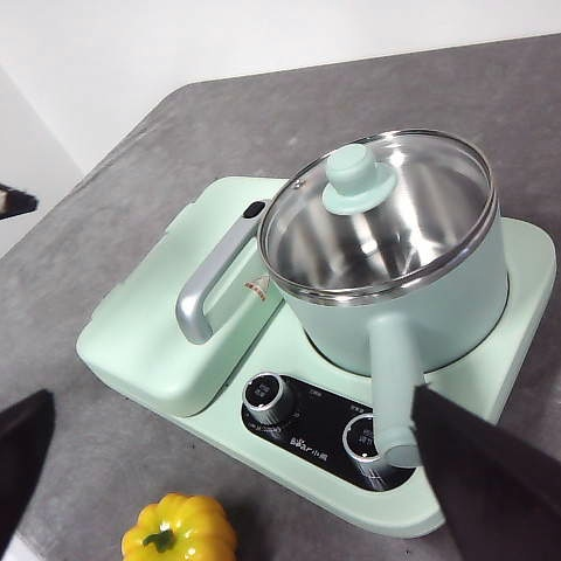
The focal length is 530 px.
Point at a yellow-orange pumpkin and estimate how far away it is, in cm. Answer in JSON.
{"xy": [179, 528], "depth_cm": 36.1}
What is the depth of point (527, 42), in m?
0.654
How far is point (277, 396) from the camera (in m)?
0.370
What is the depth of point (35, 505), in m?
0.502
